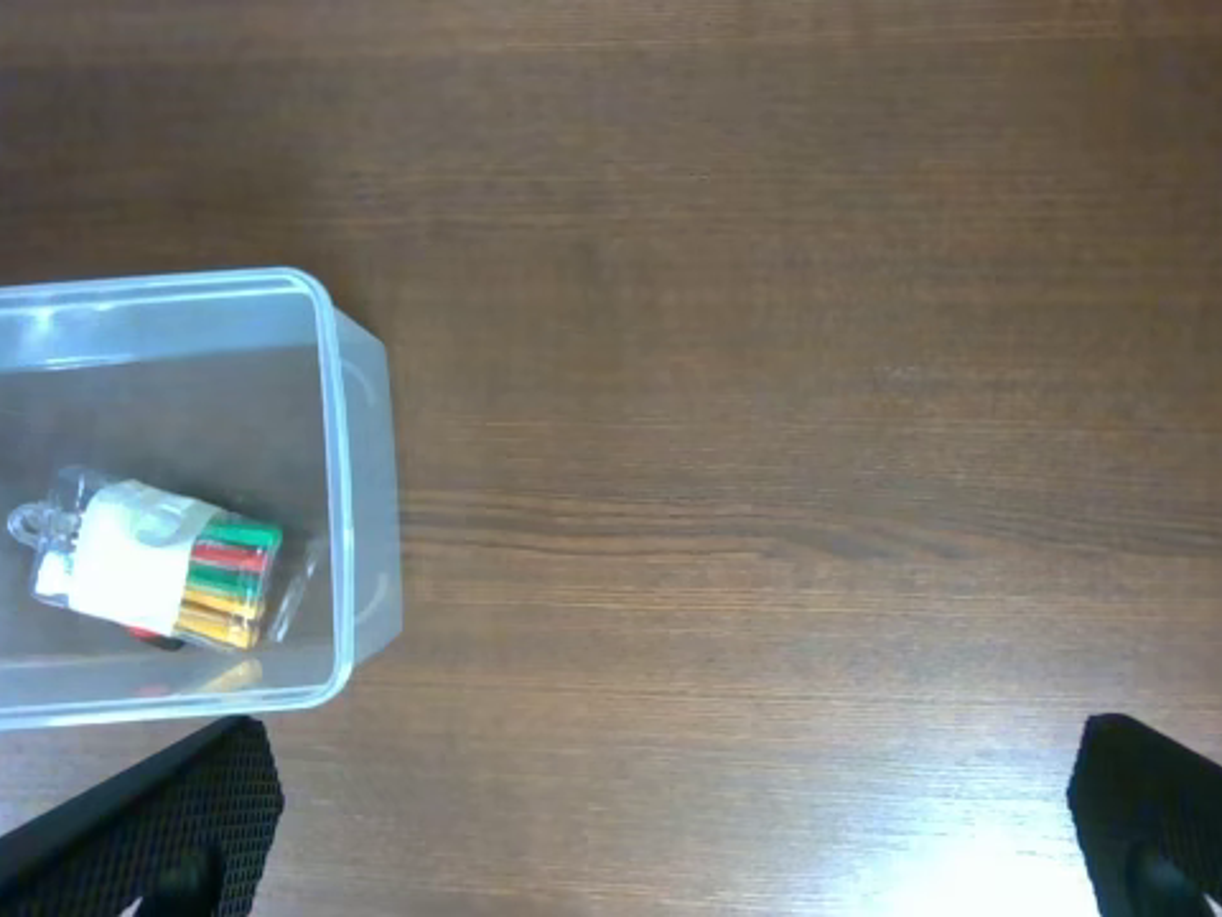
Say right or left: which way should the white label move to be centred horizontally in this photo?
Answer: right
Horizontal centring check: should the container at 192,383 move left or right, with the camera held still?
Answer: right
Would the white label turn out narrow enough for fingers spreading to 30 mm? (Y/N)
Answer: N
